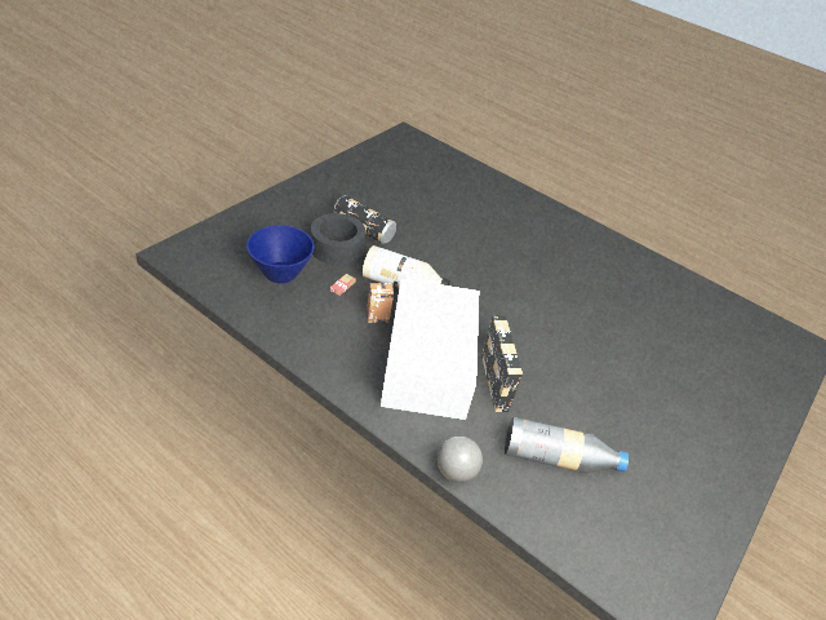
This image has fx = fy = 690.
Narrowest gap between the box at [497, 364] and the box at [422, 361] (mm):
23
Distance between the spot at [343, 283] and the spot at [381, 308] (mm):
116
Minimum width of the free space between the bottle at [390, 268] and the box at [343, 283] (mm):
15
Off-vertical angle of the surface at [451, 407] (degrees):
0
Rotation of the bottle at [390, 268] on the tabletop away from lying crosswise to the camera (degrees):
20
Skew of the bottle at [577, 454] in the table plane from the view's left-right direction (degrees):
10
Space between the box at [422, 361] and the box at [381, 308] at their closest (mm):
9
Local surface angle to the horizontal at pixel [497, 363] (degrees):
90
